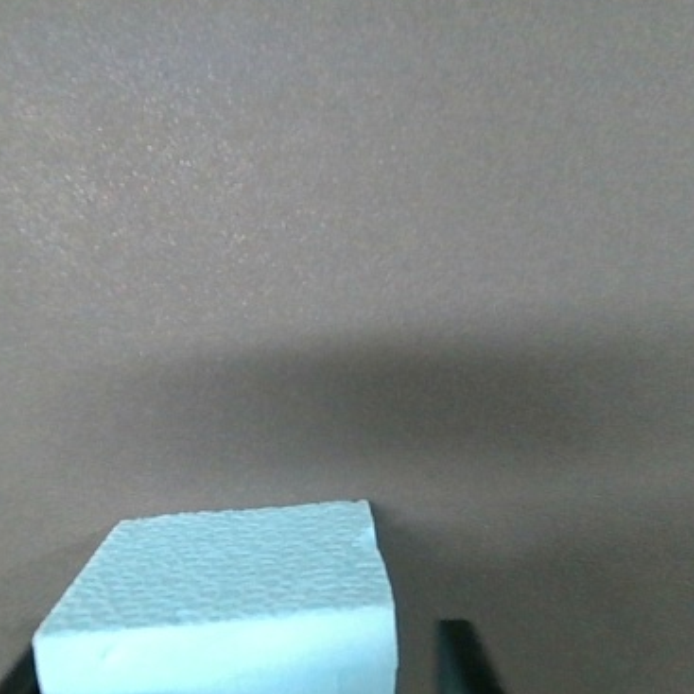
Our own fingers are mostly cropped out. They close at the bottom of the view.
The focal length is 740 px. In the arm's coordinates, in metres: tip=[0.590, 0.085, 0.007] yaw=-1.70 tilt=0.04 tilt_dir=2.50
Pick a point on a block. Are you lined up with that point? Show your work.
Block: pixel (218, 681)
Spot straight below the gripper: (262, 680)
Gap right in the picture: about -0.002 m
Gap up in the picture: about 0.026 m
Picture right, in the arm's axes = (cos(yaw), sin(yaw)) = (cos(-1.70), sin(-1.70)) = (-0.129, -0.992)
Picture up, in the arm's axes = (-sin(yaw), cos(yaw)) = (0.992, -0.129)
Move = gap right * picture right + gap up * picture up = -0.002 * (-0.129, -0.992) + 0.026 * (0.992, -0.129) = (0.026, -0.001) m
Goal = tip + move = (0.590, 0.085) + (0.026, -0.001) = (0.616, 0.084) m
Length of the move = sqrt(0.026^2 + (-0.001)^2) = 0.026 m
Lined up (within 0.02 m)? 0.026 >= 0.02, so no
